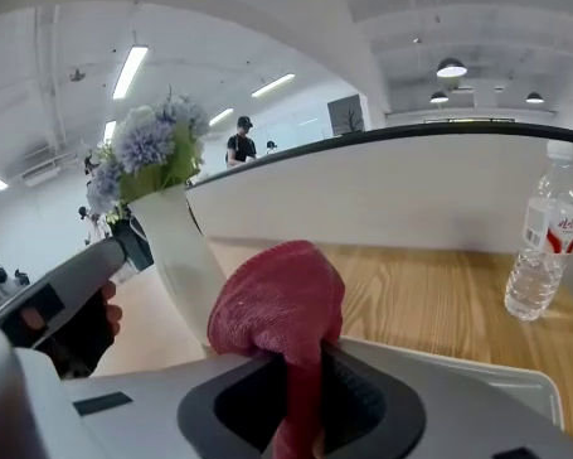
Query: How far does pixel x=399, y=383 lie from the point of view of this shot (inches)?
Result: ~2 inches
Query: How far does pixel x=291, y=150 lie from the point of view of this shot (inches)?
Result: ~18 inches
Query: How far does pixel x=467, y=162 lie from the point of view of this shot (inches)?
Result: ~10 inches
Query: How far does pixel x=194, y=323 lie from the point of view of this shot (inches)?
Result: ~10 inches
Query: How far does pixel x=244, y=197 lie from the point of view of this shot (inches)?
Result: ~24 inches
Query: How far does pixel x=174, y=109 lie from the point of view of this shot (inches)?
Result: ~7 inches
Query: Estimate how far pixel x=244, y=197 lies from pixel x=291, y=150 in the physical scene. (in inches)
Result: ~9 inches
